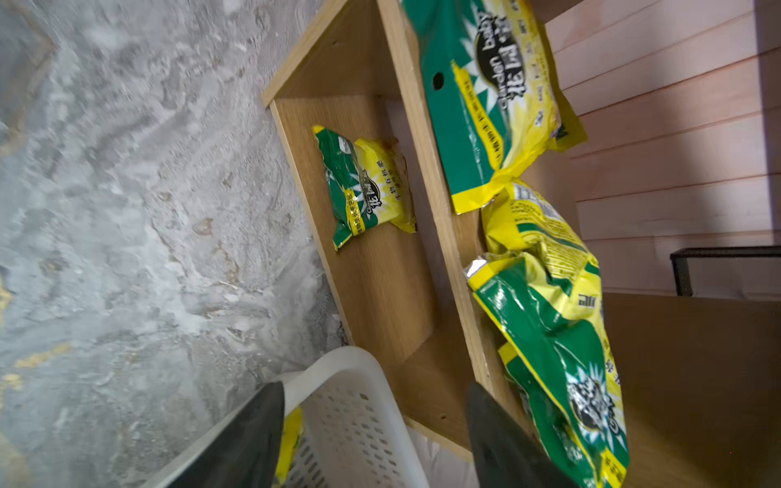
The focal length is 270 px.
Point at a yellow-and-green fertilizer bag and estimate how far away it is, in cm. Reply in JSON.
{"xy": [535, 287], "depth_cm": 13.7}
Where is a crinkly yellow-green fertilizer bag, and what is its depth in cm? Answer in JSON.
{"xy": [502, 116], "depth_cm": 14.2}
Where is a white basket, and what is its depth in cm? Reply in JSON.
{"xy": [356, 449], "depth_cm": 25.0}
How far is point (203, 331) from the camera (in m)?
0.222
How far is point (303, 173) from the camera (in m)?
0.270
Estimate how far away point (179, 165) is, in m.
0.220
